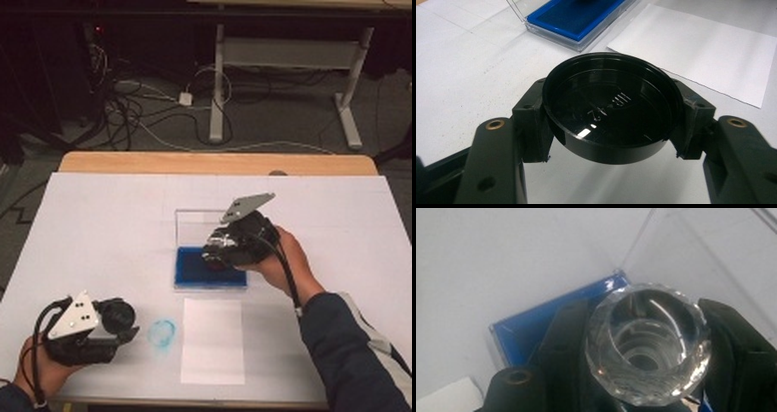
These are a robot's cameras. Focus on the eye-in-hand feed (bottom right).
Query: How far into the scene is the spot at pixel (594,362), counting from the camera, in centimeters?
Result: Around 8.9 centimeters.
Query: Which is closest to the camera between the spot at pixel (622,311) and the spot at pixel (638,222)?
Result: The spot at pixel (622,311).
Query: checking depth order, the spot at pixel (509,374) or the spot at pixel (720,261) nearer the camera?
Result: The spot at pixel (509,374).
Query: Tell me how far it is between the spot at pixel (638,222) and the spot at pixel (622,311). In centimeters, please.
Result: Around 16.6 centimeters.
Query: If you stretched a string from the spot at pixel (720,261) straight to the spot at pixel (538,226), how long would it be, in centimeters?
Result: Around 13.7 centimeters.
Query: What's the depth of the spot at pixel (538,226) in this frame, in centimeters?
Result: Around 24.2 centimeters.
